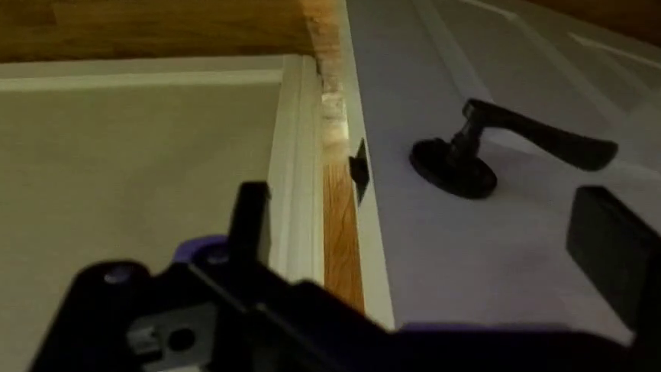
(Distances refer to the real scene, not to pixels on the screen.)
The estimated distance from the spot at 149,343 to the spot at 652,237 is 11.2 cm.
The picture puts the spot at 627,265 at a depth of 13.4 cm.
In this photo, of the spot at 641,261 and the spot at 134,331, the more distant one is the spot at 641,261.
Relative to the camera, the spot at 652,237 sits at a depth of 13.0 cm.
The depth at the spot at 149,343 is 11.1 cm.
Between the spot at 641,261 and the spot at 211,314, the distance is 9.6 cm.
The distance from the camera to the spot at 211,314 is 11.2 cm.
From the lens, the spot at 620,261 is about 13.7 cm away.
